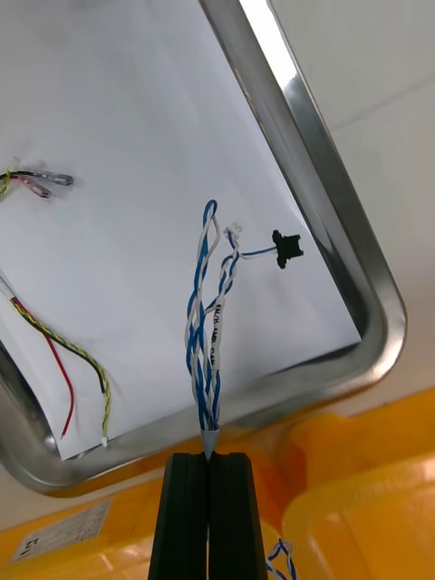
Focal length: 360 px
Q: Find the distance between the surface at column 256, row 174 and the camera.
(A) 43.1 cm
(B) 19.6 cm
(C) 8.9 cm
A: B
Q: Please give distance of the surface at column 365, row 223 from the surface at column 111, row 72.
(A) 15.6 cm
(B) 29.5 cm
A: A
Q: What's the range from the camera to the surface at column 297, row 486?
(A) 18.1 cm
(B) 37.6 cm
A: A
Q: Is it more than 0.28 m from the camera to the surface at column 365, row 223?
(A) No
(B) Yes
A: A
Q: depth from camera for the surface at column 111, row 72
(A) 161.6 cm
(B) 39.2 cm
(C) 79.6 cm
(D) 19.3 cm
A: D
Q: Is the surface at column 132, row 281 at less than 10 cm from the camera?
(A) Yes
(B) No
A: B
